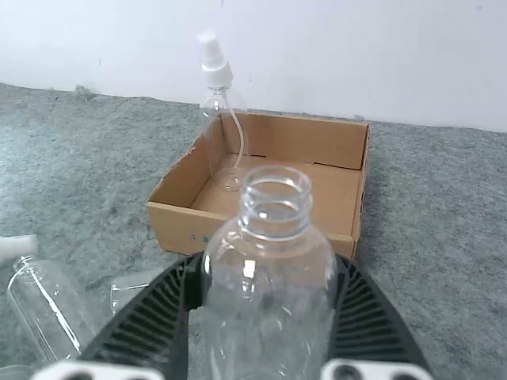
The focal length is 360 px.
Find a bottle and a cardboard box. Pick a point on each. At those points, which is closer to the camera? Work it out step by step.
Bottle: pixel (270, 272), depth ~ 11.3 cm
Cardboard box: pixel (322, 148), depth ~ 37.4 cm
Compare the depths: 11.3 < 37.4
Closer to the camera: bottle
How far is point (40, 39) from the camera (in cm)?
52.9
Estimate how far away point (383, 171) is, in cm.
38.1
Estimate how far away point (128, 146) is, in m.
0.441
